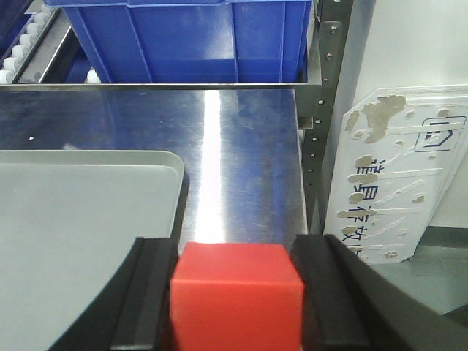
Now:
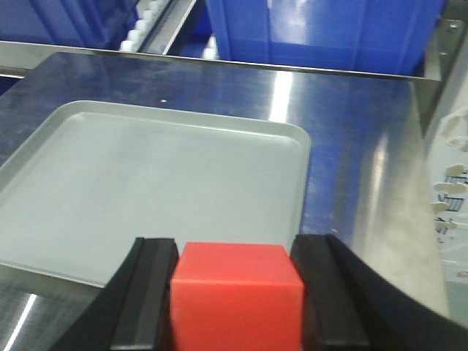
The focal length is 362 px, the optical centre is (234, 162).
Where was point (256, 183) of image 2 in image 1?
[125, 224]
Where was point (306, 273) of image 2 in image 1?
on the gripper
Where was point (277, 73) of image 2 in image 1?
[159, 93]
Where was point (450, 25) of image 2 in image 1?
[331, 26]
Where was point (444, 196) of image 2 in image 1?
[360, 186]
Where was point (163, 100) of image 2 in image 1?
[30, 137]
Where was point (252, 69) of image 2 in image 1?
[132, 91]
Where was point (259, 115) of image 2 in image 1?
[138, 143]
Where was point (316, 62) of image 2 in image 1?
[201, 77]
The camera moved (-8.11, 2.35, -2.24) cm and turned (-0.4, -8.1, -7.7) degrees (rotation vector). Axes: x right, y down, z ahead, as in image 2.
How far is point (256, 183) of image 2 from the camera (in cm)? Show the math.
In image 1: (125, 224)
Lens distortion: small
Without the rotation = (125, 224) rotated by (0.4, 8.1, 7.7) degrees = (172, 208)
Disparity in x = 172 - 256 = -84 px
Pixels from centre = 172 - 234 = -62 px
Depth = (focal length · move right - pixels from centre · move ahead) / disparity = (362 · (-8.11) - (-62) · (-2.24)) / (-84) = (-2935.82 - 138.88) / (-84) = -3074.7 / (-84) = 36.6 cm
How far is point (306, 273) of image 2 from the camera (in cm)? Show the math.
In image 1: it moves with the camera, so can't triangulate
Depth ≈ 9.6 cm
